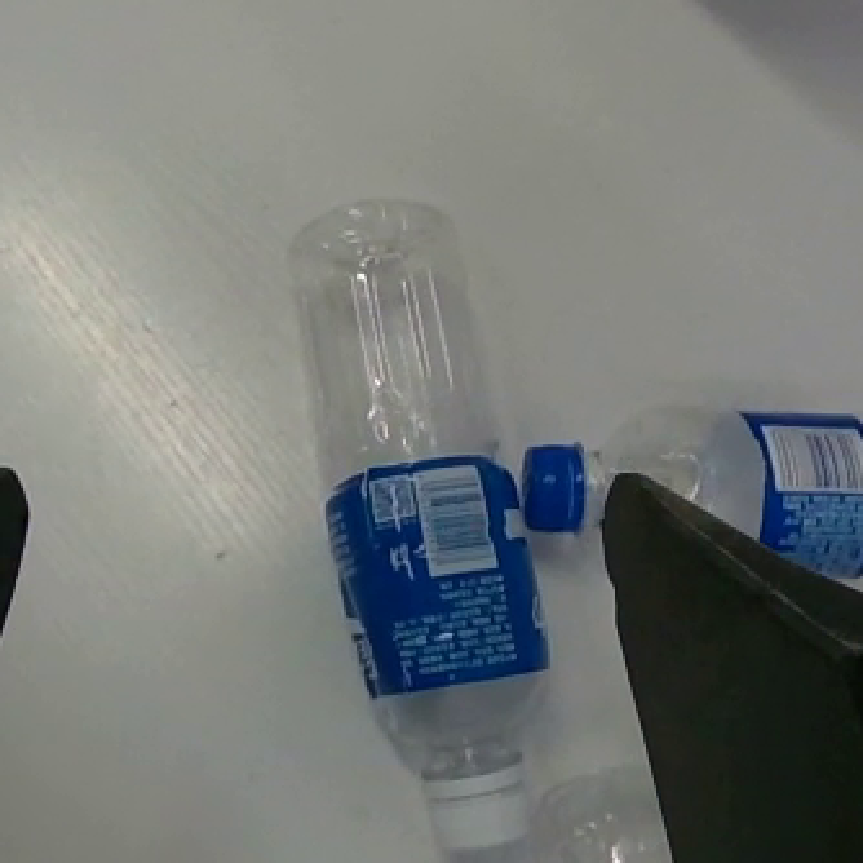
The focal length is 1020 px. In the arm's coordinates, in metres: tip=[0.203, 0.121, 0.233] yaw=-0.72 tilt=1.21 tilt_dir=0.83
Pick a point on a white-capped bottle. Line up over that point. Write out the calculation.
White-capped bottle: pixel (430, 580)
Spot straight below the gripper: (304, 629)
Offset right in the image: about 0.038 m
Offset up in the image: about 0.010 m
Image right, in the arm's axes = (cos(yaw), sin(yaw)) = (cos(-0.72), sin(-0.72)) = (0.752, -0.659)
Image up, in the arm's axes = (-sin(yaw), cos(yaw)) = (0.659, 0.752)
Move = offset right * image right + offset up * image up = 0.038 * (0.752, -0.659) + 0.010 * (0.659, 0.752) = (0.035, -0.018) m
New position = tip + move = (0.203, 0.121) + (0.035, -0.018) = (0.238, 0.103) m
Length of the move = sqrt(0.035^2 + (-0.018)^2) = 0.039 m
Lined up before the move (within 0.02 m)? 0.039 >= 0.02, so no
